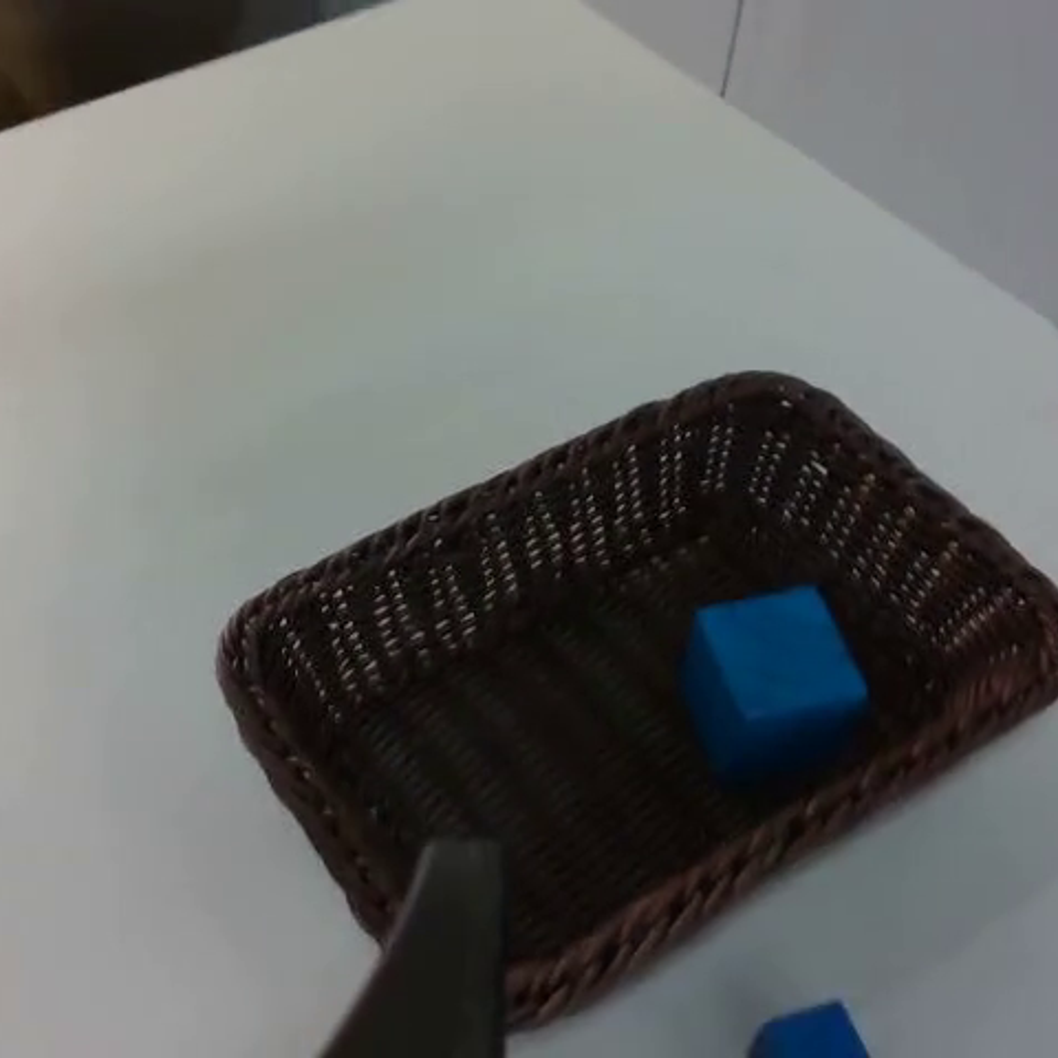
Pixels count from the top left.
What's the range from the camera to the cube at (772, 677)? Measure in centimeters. 48.9 cm.
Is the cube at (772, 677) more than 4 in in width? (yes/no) No.
